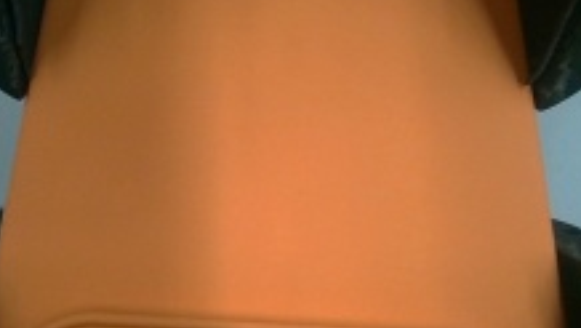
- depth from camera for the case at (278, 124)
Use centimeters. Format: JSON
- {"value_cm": 7.9}
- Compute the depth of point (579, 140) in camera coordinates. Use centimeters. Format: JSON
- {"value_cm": 18.3}
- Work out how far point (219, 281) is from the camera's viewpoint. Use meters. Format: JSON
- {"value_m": 0.069}
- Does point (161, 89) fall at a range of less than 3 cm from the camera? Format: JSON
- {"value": false}
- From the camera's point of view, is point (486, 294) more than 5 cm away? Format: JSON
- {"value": true}
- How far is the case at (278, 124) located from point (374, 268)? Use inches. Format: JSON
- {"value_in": 0.9}
